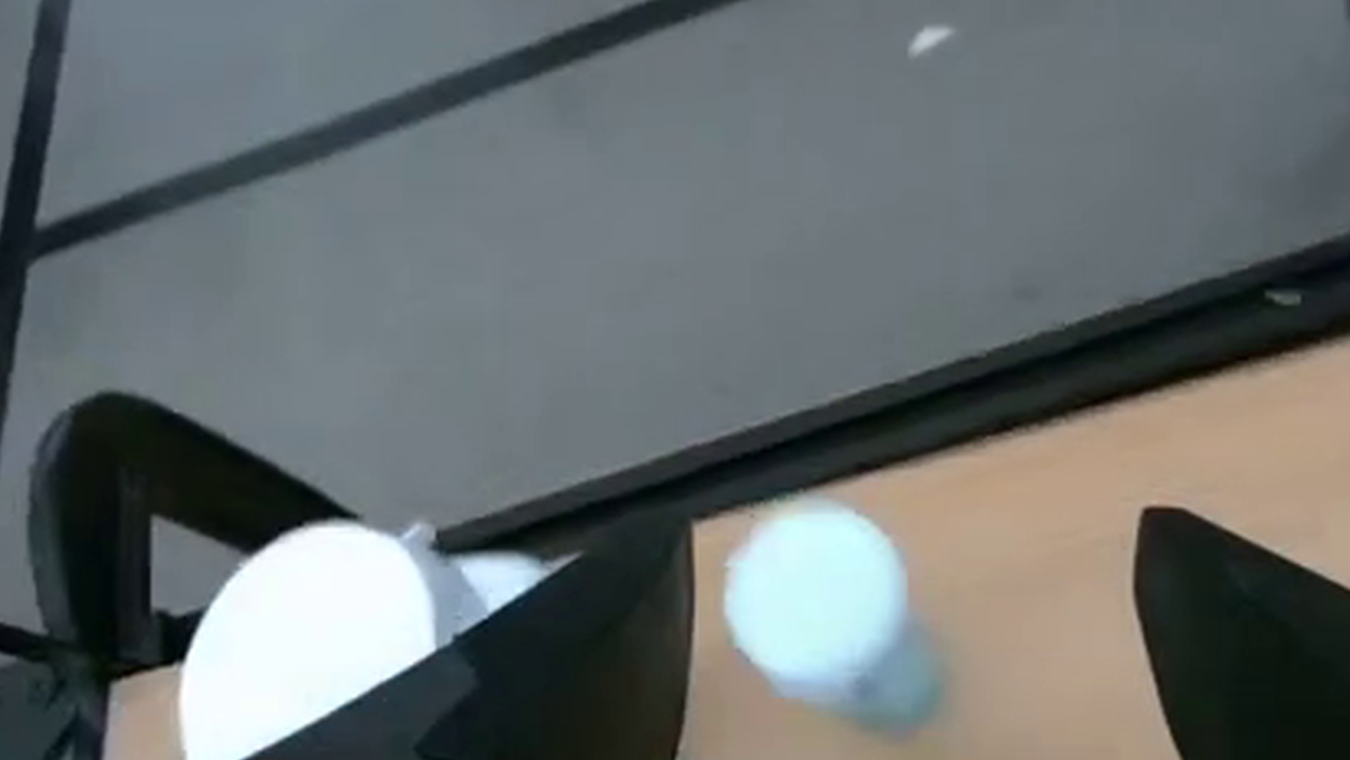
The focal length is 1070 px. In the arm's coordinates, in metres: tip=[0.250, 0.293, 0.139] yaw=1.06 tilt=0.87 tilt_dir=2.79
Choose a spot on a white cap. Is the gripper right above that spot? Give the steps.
White cap: at (814, 594)
Spot straight below the gripper: (964, 740)
Offset right in the image ≈ -0.017 m
Offset up in the image ≈ 0.010 m
Image right, in the arm's axes = (cos(yaw), sin(yaw)) = (cos(1.06), sin(1.06)) = (0.489, 0.872)
Image up, in the arm's axes = (-sin(yaw), cos(yaw)) = (-0.872, 0.489)
Move = offset right · image right + offset up · image up = -0.017 · (0.489, 0.872) + 0.010 · (-0.872, 0.489) = (-0.017, -0.010) m
Target = tip + move = (0.250, 0.293) + (-0.017, -0.010) = (0.233, 0.283) m
Distance to move = √((-0.017)² + (-0.010)²) = 0.01972 m
Lined up (within 0.02 m)? 0.01972 < 0.02, so yes
